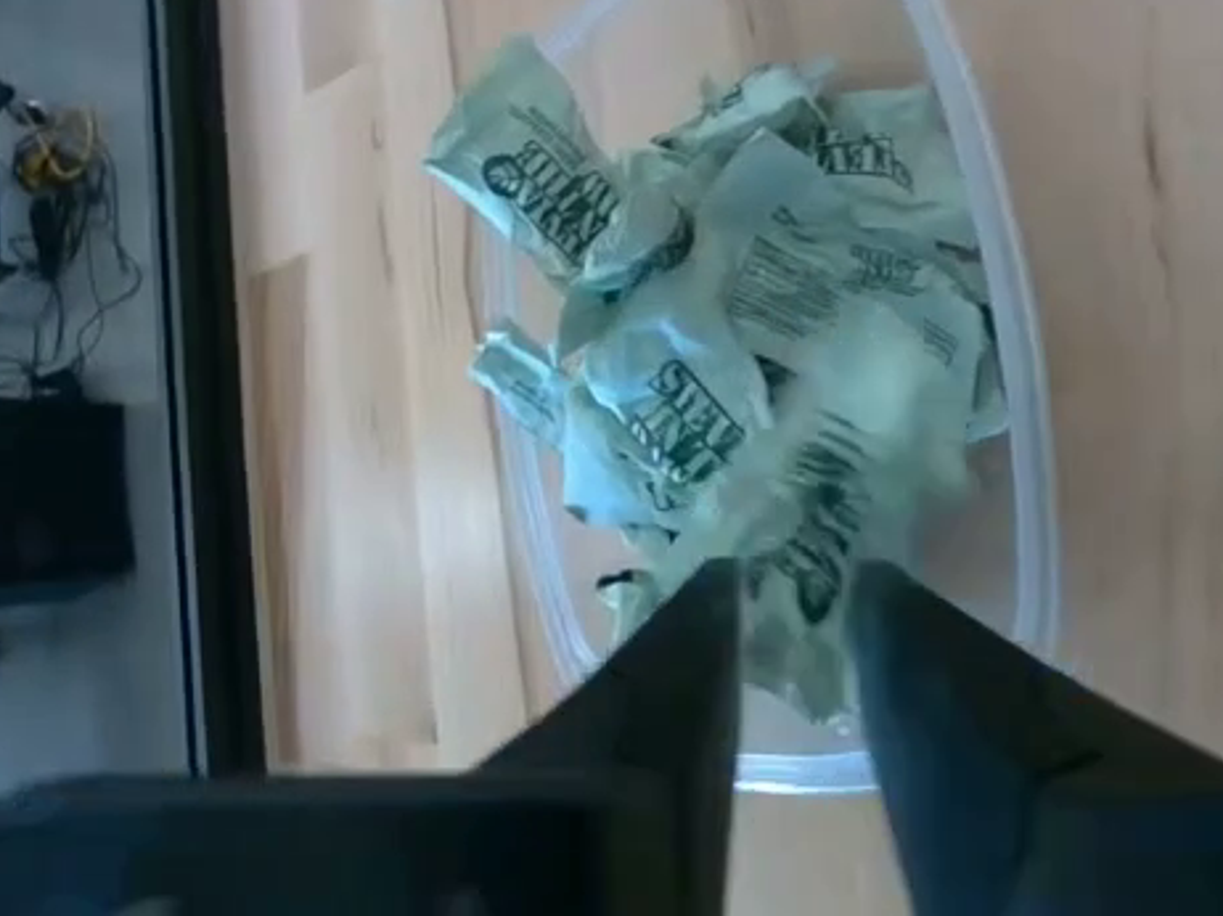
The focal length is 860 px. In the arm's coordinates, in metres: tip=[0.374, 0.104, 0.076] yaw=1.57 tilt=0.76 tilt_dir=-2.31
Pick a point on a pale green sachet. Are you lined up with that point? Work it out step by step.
Pale green sachet: at (811, 536)
Going straight down, the gripper lands at: (973, 585)
Gap right in the image ~ -0.010 m
Gap up in the image ~ 0.009 m
Image right, in the arm's axes = (cos(yaw), sin(yaw)) = (cos(1.57), sin(1.57)) = (0.001, 1.000)
Image up, in the arm's axes = (-sin(yaw), cos(yaw)) = (-1.000, 0.001)
Move = gap right * image right + gap up * image up = -0.010 * (0.001, 1.000) + 0.009 * (-1.000, 0.001) = (-0.009, -0.010) m
New position = tip + move = (0.374, 0.104) + (-0.009, -0.010) = (0.365, 0.094) m
Distance to move = sqrt((-0.009)**2 + (-0.010)**2) = 0.013 m
Lined up (within 0.02 m)? 0.013 < 0.02, so yes
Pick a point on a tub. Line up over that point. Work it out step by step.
Tub: at (1015, 467)
Going straight down, the gripper lands at: (973, 585)
Gap right in the image ~ 0.009 m
Gap up in the image ~ 0.022 m
Image right, in the arm's axes = (cos(yaw), sin(yaw)) = (cos(1.57), sin(1.57)) = (0.001, 1.000)
Image up, in the arm's axes = (-sin(yaw), cos(yaw)) = (-1.000, 0.001)
Move = gap right * image right + gap up * image up = 0.009 * (0.001, 1.000) + 0.022 * (-1.000, 0.001) = (-0.022, 0.009) m
New position = tip + move = (0.374, 0.104) + (-0.022, 0.009) = (0.352, 0.113) m
Distance to move = sqrt((-0.022)**2 + 0.009**2) = 0.024 m
Lined up to begin with (within 0.02 m)? 0.024 >= 0.02, so no
